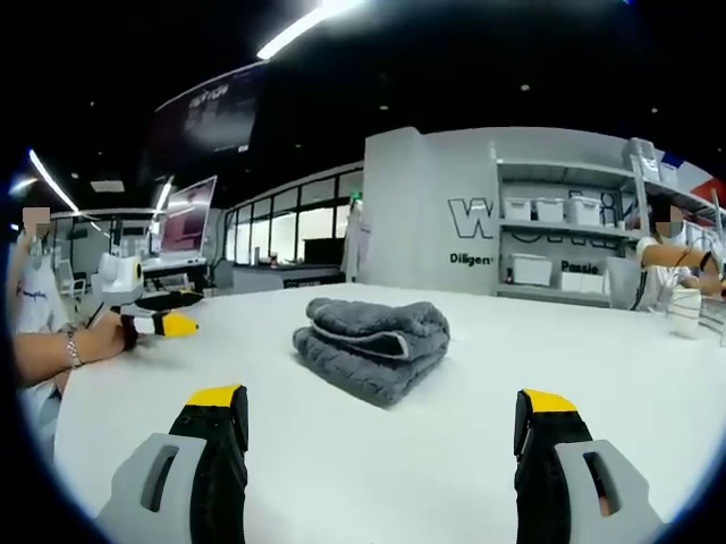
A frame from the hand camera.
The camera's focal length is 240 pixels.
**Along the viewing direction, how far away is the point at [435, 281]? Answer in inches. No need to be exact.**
109 in

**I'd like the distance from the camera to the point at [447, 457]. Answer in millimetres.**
138 mm

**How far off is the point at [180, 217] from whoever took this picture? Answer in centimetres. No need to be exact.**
56 cm

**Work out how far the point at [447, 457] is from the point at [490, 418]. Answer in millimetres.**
67 mm

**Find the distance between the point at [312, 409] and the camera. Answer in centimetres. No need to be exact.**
20 cm

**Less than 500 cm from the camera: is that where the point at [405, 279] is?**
yes

